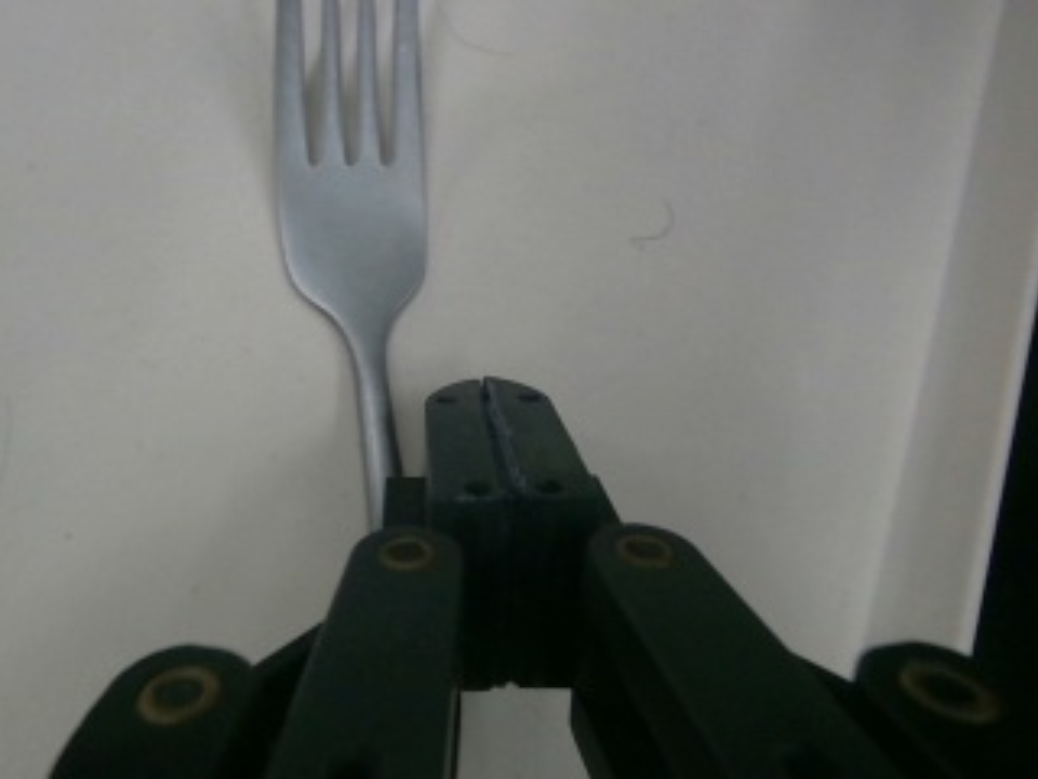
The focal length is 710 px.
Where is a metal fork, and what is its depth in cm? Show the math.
Location: (355, 209)
Opposite edges: (283, 264), (426, 264)
Size in the image = 426 - 283 = 143 px
Real size ~ 2.4 cm
Distance from the camera = focal length * real size / size in the image = 710 * 2.4 / 143 = 11.9 cm
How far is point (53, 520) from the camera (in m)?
0.100
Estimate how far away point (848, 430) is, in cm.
13.3
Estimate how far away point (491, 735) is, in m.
0.097
